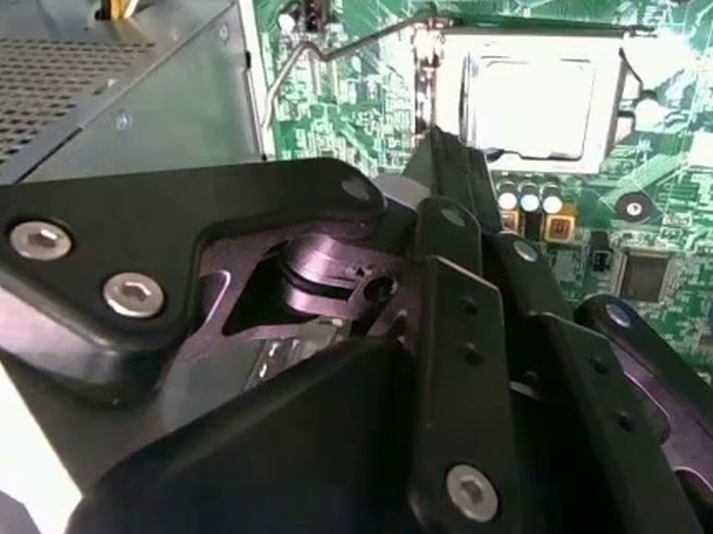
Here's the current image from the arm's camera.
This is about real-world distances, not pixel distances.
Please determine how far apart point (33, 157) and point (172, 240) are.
0.069 m
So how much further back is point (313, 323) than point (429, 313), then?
0.026 m
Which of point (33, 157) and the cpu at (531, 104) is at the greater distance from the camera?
the cpu at (531, 104)
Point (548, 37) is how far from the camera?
0.180 m
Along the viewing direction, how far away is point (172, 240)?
0.083 m
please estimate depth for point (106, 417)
0.071 m
